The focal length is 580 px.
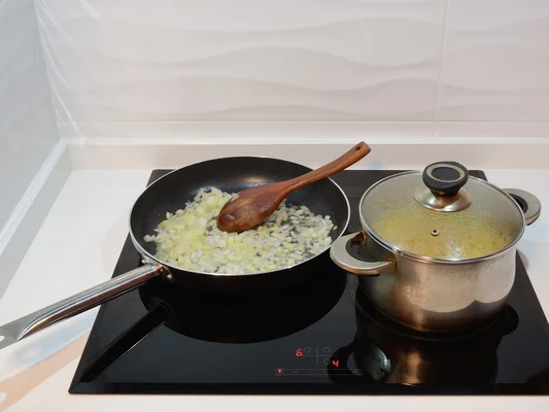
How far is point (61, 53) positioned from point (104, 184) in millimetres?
260

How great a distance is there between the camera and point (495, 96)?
111cm

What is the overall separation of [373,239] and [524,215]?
0.79 ft

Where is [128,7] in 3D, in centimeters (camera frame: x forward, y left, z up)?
(104, 26, 35)

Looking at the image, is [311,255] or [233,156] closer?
[311,255]

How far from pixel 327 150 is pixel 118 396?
632 millimetres

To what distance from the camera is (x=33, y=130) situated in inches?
41.8

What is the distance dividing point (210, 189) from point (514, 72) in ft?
2.00

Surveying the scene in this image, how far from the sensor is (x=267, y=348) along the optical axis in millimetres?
781

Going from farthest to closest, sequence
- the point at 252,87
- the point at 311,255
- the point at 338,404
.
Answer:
the point at 252,87 → the point at 311,255 → the point at 338,404

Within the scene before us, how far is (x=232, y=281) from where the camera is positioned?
0.81 m

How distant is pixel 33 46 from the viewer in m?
1.06

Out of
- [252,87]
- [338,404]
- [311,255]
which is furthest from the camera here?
[252,87]

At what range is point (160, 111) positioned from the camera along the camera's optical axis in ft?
3.73

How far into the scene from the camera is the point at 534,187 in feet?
3.65

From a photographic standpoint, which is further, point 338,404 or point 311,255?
point 311,255

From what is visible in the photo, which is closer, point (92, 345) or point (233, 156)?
point (92, 345)

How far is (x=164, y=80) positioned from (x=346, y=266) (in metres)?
0.57

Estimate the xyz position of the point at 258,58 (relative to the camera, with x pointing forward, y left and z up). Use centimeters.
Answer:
(108, 3, 27)

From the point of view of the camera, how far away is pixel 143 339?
2.63ft

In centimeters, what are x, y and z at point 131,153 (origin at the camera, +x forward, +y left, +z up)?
(117, 29, 10)

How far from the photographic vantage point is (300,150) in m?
1.16

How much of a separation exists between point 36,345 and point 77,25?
0.58 metres
